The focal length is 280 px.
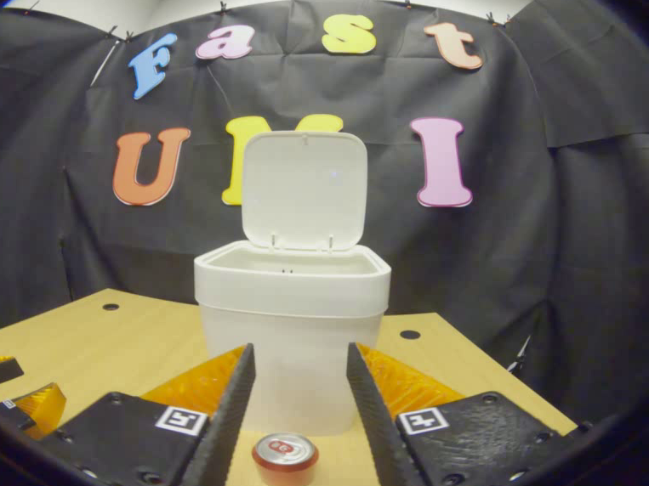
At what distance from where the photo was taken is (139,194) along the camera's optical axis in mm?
718

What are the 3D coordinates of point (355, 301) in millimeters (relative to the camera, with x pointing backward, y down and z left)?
(-234, 58, -27)

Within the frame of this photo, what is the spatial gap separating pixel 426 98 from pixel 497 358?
101.6cm

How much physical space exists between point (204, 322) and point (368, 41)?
101.3 cm

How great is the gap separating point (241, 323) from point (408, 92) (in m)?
0.83

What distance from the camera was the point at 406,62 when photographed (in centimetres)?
67.8

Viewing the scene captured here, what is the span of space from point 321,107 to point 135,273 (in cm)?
84.7

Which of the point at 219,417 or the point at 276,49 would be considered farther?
the point at 276,49

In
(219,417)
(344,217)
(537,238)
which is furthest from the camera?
(537,238)

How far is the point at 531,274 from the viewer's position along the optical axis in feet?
2.25

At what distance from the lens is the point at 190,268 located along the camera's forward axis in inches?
29.46

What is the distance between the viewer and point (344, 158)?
1.258ft

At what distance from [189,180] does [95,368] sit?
634mm

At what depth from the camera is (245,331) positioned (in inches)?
9.29

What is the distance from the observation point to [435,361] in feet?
1.65

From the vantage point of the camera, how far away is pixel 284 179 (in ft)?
1.27

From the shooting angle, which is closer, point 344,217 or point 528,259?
point 344,217

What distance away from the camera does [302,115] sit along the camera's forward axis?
0.71 metres

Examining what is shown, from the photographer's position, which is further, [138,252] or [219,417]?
[138,252]

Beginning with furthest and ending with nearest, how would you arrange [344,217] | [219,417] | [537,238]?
[537,238], [344,217], [219,417]

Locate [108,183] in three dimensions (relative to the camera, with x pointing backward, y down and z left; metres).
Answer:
(-0.706, -0.225, 0.746)

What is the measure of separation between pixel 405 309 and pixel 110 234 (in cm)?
100.4

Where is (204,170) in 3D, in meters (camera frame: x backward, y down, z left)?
(-0.721, -0.241, 0.351)
